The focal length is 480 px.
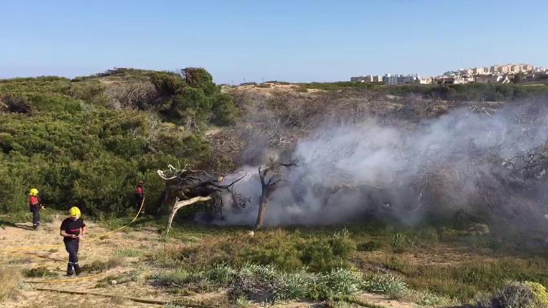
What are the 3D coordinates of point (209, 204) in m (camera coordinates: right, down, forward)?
(-2.27, 1.78, 16.84)

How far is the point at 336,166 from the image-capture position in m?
17.1

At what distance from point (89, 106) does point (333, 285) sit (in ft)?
95.5

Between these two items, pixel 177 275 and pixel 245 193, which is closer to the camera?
pixel 177 275

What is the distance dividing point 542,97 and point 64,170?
21.5m

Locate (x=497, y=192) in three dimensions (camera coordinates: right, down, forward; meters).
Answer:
(7.71, 1.33, 16.48)

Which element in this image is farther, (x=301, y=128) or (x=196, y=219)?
(x=301, y=128)

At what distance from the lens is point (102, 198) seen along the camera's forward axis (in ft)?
54.9

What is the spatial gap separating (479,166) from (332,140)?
5.35 m

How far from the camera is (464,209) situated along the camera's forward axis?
52.6ft

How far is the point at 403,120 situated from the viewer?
74.5ft

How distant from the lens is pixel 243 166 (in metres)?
18.8

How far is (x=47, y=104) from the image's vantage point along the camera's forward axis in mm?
31625

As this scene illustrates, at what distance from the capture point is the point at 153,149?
21922 millimetres

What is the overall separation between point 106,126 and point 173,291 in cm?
1880

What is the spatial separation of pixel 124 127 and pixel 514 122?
736 inches

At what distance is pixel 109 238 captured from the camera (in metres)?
14.2

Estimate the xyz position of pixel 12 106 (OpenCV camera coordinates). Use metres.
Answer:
(-17.58, -3.22, 32.12)

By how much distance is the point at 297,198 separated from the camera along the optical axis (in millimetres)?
17266

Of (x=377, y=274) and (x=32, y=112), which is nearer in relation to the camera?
(x=377, y=274)

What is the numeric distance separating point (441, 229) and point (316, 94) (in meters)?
27.5

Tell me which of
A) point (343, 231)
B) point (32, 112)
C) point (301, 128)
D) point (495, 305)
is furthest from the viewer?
point (32, 112)

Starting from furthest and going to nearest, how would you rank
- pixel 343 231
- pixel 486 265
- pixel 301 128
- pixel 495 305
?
pixel 301 128 → pixel 343 231 → pixel 486 265 → pixel 495 305
